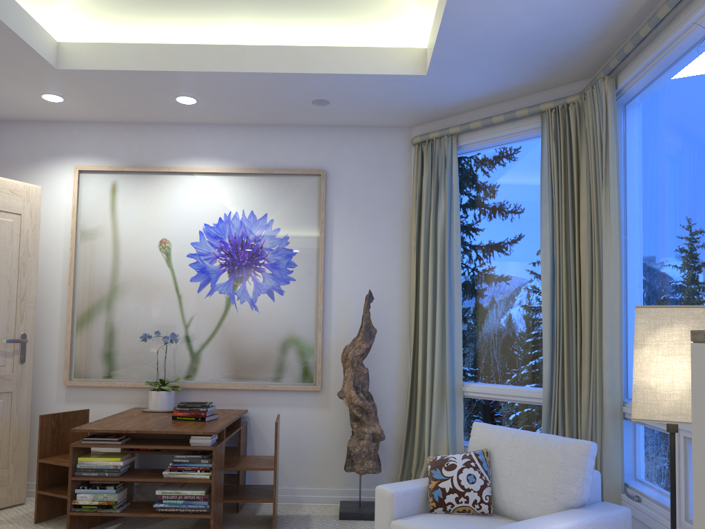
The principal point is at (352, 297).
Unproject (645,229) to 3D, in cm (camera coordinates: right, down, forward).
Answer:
(134, -31, 278)

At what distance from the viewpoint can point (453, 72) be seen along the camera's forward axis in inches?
127

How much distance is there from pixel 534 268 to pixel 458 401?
91cm

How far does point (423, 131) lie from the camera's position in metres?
4.03

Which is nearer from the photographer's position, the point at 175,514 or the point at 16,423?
the point at 175,514

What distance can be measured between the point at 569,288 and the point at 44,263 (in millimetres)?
3319

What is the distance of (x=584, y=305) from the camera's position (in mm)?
3102

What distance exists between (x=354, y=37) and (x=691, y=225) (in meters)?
2.00

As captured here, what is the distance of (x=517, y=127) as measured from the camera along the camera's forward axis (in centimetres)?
354

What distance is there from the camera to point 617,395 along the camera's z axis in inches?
111

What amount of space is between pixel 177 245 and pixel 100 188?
0.65 metres

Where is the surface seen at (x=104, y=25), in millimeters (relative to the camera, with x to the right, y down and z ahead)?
(-1354, -1488, 3336)

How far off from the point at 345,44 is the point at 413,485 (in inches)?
93.3

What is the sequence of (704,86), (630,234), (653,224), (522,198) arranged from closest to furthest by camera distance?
(704,86) → (653,224) → (630,234) → (522,198)

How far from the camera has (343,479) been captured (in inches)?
156

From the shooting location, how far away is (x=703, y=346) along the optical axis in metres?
1.31

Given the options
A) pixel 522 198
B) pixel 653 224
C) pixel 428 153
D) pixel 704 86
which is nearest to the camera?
pixel 704 86

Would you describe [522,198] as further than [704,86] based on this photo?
Yes

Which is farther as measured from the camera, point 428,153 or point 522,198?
point 428,153

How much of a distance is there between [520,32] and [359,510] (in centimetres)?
275

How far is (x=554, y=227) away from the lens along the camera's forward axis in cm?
332

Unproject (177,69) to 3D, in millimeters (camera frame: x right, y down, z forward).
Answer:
(-938, -1225, 3278)

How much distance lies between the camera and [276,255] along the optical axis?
13.3 ft
